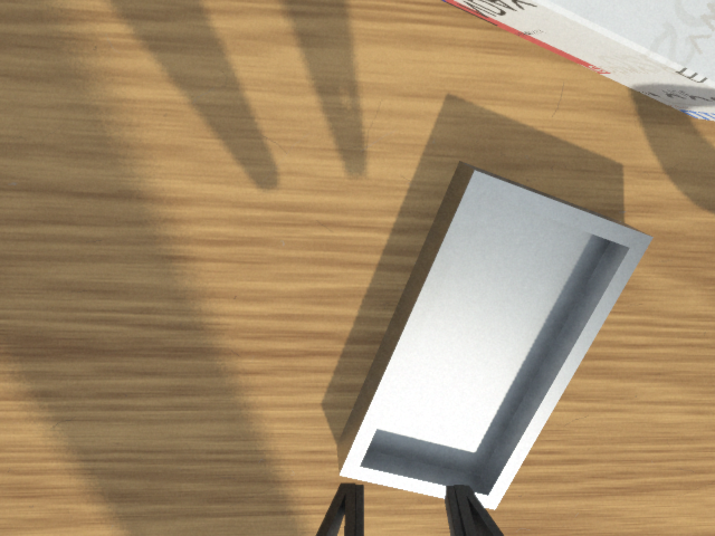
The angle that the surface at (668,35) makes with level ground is 0°.
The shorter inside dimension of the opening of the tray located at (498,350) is 4.2 cm.
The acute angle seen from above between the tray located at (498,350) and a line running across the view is 70°.
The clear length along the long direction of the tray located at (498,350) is 8.3 cm.
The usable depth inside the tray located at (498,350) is 0.8 cm.
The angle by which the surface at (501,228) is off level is 0°.
